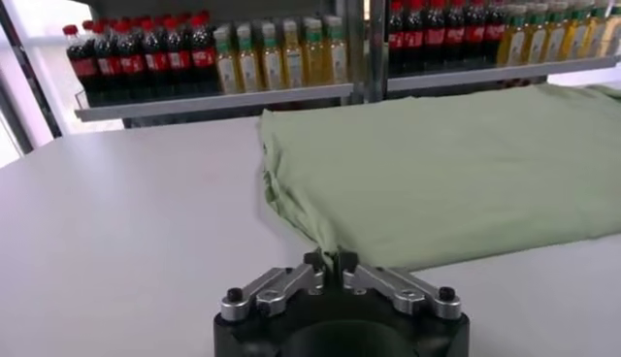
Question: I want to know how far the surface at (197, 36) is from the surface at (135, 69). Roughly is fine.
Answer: About 7 in

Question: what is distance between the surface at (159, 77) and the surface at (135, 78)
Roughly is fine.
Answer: About 2 in

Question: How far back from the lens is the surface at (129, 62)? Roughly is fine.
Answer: About 29 in

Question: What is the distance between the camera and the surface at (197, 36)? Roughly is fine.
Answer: About 28 in

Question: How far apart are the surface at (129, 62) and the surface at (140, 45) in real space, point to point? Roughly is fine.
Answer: About 2 in

